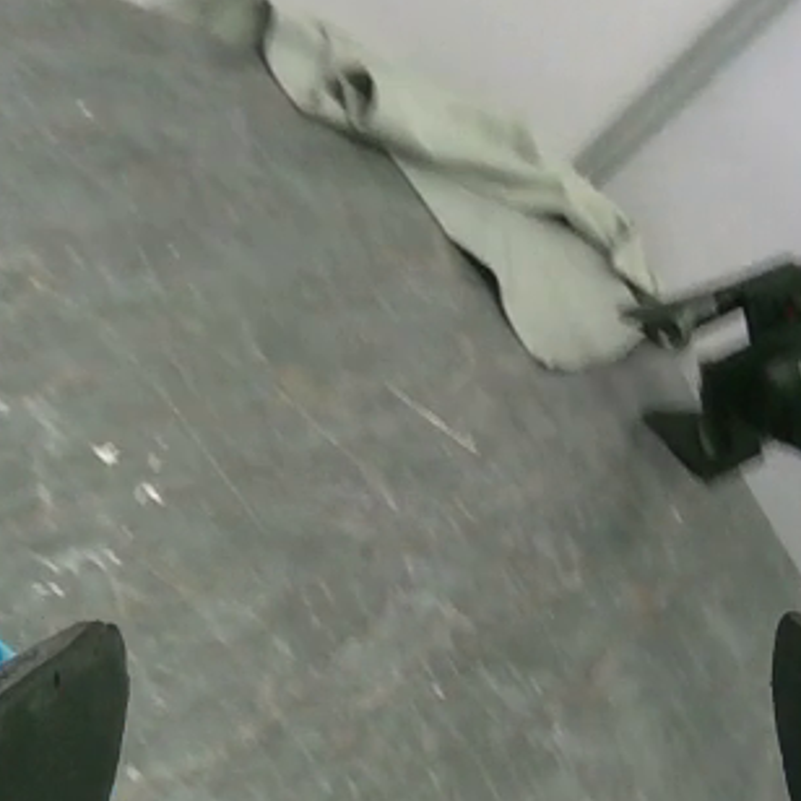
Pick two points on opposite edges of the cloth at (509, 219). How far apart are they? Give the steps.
Actual span ~ 36.6 cm
Endpoints: (292, 13), (639, 343)
Apparent span = sqrt((639 - 292)**2 + (343 - 13)**2) = 479 px
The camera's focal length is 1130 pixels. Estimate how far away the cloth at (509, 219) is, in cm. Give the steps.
Depth = focal length * actual span / apparent span = 1130 * 36.6 / 479 = 86.3 cm
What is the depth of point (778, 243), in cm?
96.6
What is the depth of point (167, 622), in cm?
44.1
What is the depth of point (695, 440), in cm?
80.3
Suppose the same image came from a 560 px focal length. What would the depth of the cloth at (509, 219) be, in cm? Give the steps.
Depth = focal length * actual span / apparent span = 560 * 36.6 / 479 = 42.8 cm
